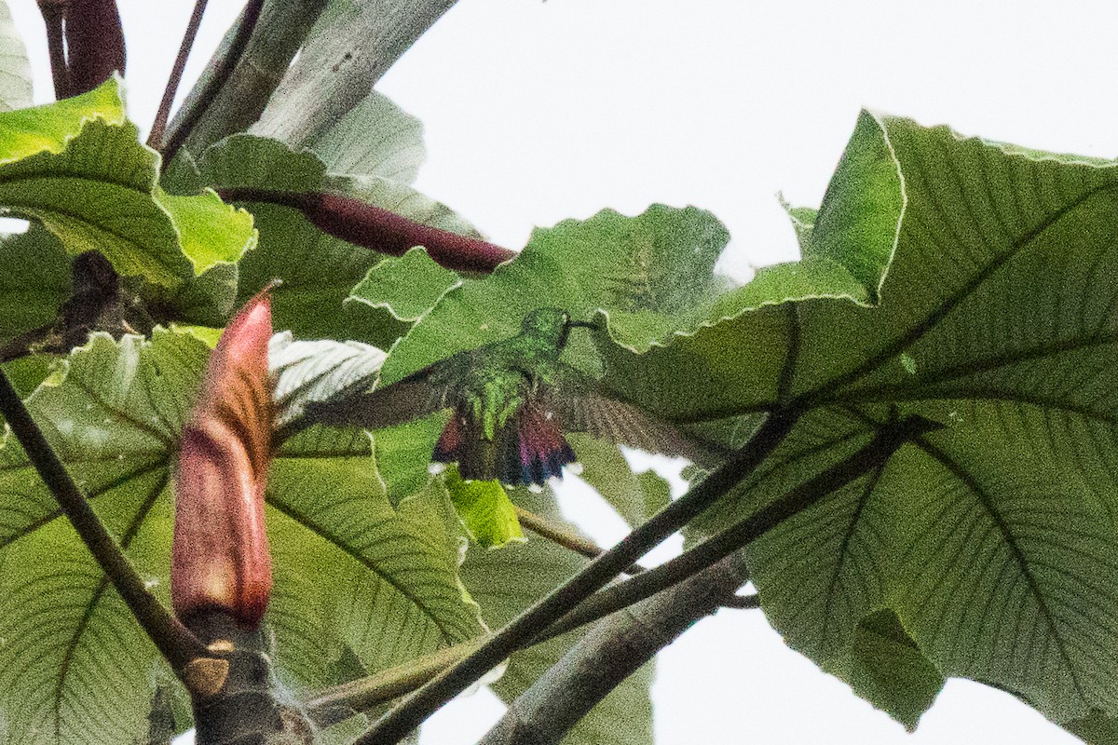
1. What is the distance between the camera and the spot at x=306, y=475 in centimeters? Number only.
76
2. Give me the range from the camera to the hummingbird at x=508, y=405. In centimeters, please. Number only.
60
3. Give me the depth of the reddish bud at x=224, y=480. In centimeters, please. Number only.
60
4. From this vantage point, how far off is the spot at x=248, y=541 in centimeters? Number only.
59
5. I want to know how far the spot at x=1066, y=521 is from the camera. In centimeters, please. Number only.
67
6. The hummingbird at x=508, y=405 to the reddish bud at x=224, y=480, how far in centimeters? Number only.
9
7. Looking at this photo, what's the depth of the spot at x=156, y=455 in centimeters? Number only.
75
